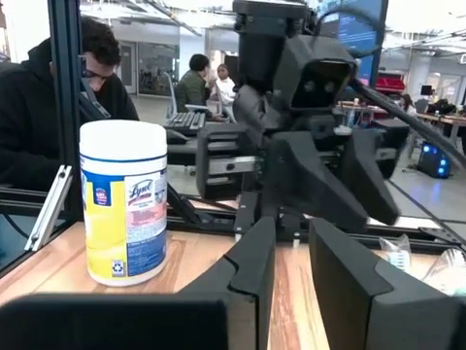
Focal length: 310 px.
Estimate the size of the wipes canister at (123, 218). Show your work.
Real span ≈ 22.0 cm
Opposite edges: (123, 121), (123, 285)
Span in the image = 285 − 121 = 164 px
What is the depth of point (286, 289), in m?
0.46
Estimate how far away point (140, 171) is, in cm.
38.9
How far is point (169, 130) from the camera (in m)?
0.98
